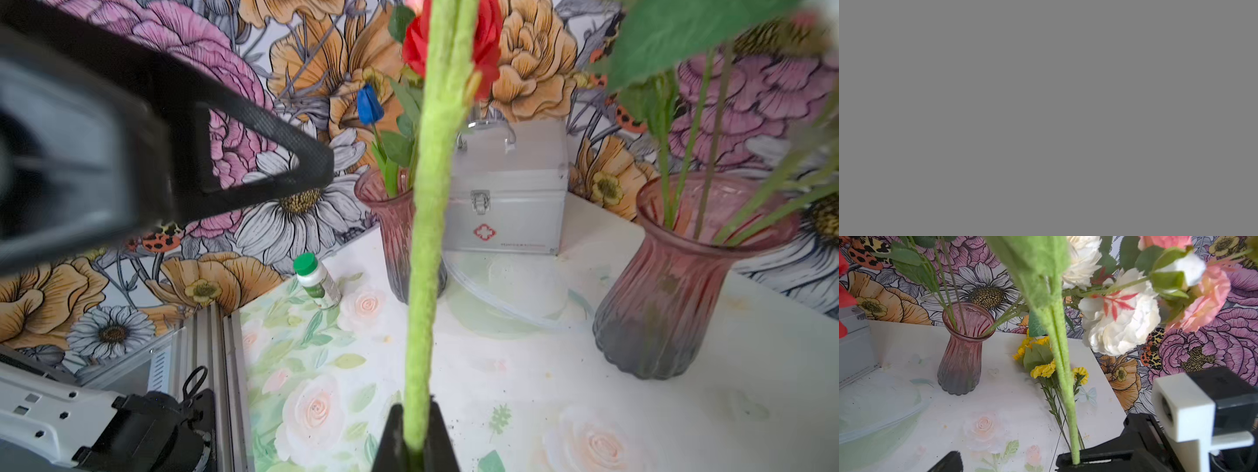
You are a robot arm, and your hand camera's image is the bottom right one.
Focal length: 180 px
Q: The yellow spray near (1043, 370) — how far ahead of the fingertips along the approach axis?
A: The yellow spray near (1043, 370) is 41.1cm ahead.
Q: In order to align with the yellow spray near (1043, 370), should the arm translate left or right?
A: Left!
